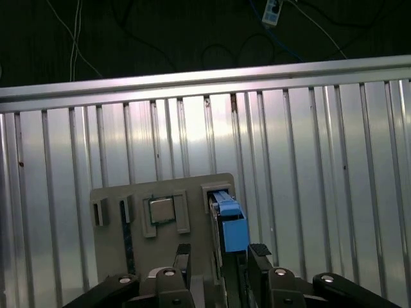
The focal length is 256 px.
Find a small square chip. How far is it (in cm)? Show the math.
Position in the image: (161, 210)
Edges: (161, 198), (163, 222)
Size in the image = √((163 - 161)² + (222 - 198)²) = 24 px
True size ≈ 3.4 cm
Depth = focal length × true size / size in the image = 256 × 3.4 / 24 = 36.3 cm
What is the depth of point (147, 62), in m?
1.21
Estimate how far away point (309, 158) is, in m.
0.38
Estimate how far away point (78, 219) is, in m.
0.37
